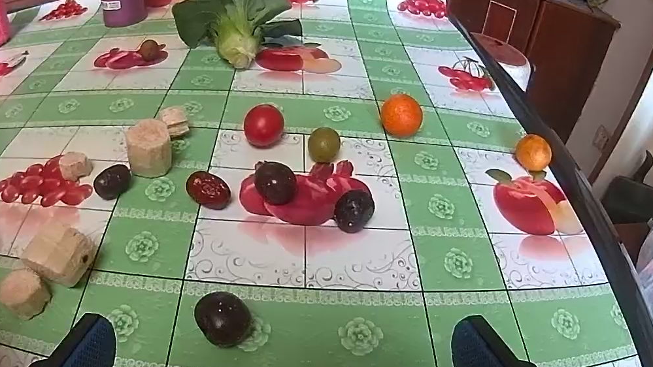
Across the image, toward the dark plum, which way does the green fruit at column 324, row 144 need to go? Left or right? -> Left.
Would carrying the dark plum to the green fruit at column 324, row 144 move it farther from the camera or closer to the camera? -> Farther.
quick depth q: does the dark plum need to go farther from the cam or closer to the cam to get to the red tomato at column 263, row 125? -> Farther.
